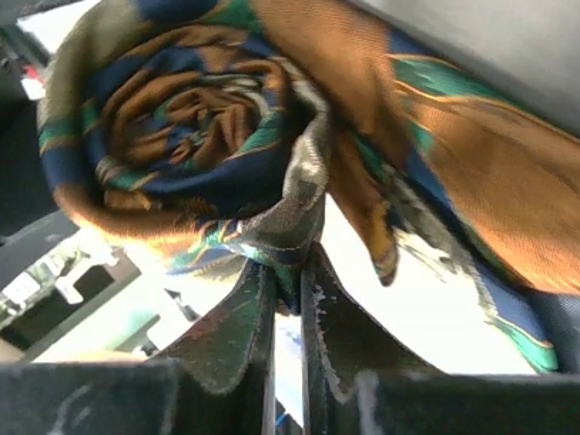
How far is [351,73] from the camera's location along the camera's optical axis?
0.382ft

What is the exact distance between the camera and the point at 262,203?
0.128 meters

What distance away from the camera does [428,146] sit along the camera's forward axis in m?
0.111

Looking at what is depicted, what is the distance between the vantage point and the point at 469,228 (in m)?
0.117

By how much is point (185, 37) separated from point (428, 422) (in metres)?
0.119

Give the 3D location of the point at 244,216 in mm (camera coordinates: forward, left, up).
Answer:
(127, 10, 0)

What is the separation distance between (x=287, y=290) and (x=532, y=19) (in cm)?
6.4

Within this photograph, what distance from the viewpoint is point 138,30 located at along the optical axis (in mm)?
132

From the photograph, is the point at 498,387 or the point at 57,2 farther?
the point at 57,2

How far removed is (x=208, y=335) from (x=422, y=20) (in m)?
0.065

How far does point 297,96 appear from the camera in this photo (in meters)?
0.127

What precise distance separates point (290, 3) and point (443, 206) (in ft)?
0.181

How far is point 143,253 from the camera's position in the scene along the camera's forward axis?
128 millimetres

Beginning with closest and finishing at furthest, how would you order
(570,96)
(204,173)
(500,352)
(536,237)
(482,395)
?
(482,395), (570,96), (536,237), (204,173), (500,352)

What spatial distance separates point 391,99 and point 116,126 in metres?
0.067

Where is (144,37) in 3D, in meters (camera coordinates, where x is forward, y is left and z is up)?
(0.134, 0.035, 0.044)

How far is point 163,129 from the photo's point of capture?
13.5 centimetres

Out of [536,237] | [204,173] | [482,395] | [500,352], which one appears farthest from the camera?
[500,352]

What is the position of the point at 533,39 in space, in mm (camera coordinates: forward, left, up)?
(82, -37, 27)

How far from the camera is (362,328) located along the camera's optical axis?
3.60 inches

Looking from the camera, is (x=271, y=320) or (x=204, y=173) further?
(x=204, y=173)

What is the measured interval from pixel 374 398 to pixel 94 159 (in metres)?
0.112

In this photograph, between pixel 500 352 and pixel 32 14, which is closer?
pixel 32 14
